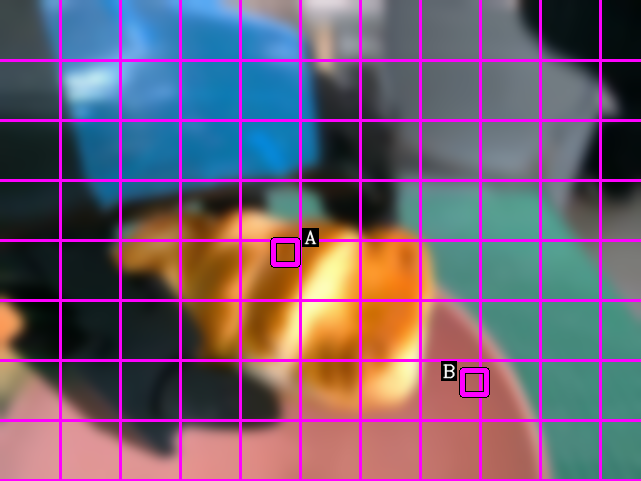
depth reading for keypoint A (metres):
0.11
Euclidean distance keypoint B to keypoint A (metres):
0.13
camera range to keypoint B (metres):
0.19
